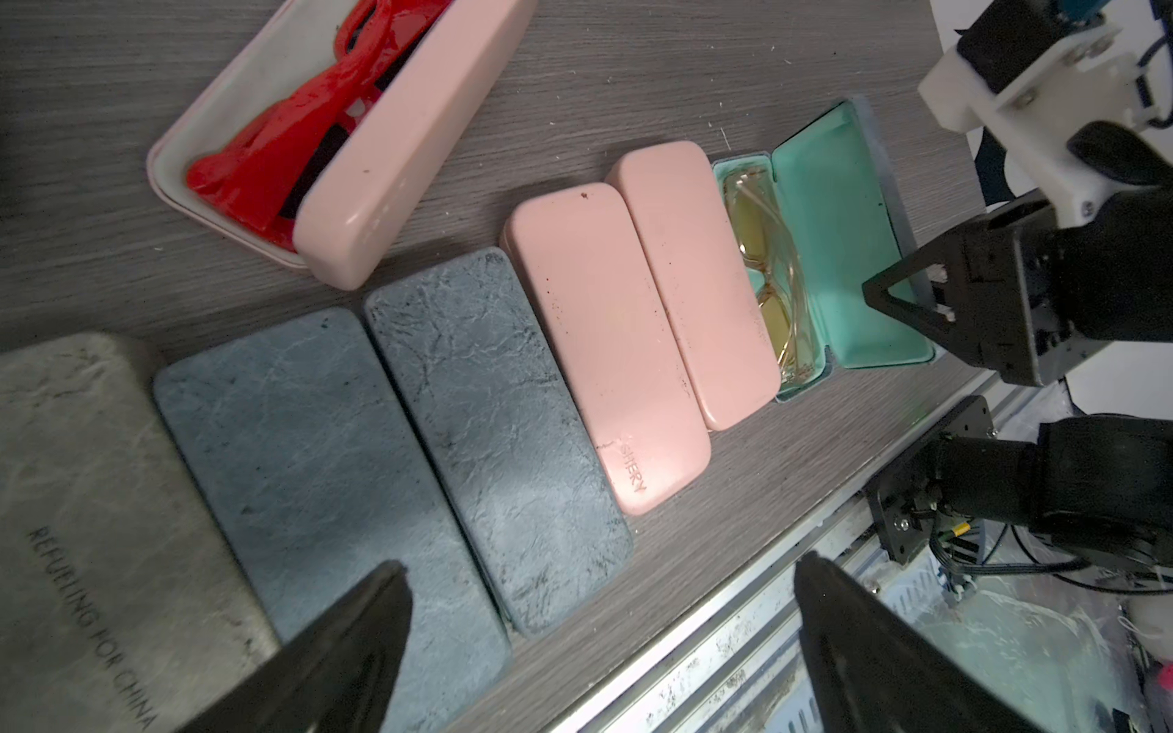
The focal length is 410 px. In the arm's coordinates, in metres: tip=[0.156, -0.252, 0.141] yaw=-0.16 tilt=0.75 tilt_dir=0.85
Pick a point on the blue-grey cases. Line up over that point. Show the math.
Blue-grey cases: at (382, 445)
Spot straight below the gripper: (501, 507)
Gap right in the image ≈ -0.048 m
Gap up in the image ≈ 0.027 m
Image right, in the arm's axes = (cos(yaw), sin(yaw)) = (cos(-0.16), sin(-0.16)) = (0.987, -0.159)
Image up, in the arm's axes = (-sin(yaw), cos(yaw)) = (0.159, 0.987)
Move = gap right * image right + gap up * image up = -0.048 * (0.987, -0.159) + 0.027 * (0.159, 0.987) = (-0.043, 0.034) m
New position = tip + move = (0.156, -0.252) + (-0.043, 0.034) = (0.113, -0.218) m
Distance to move = sqrt((-0.043)^2 + 0.034^2) = 0.055 m
Lined up before moving (within 0.02 m)? 0.055 >= 0.02, so no
